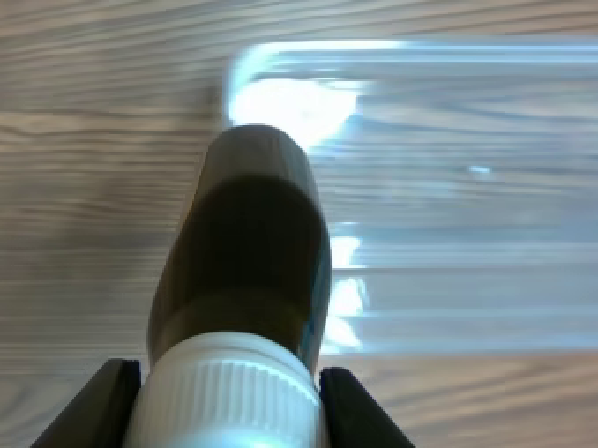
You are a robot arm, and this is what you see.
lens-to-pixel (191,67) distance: 12.3 in.
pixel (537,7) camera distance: 13.6 in.
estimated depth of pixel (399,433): 2.9 in.
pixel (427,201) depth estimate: 14.0 in.
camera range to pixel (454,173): 13.9 in.
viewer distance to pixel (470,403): 15.2 in.
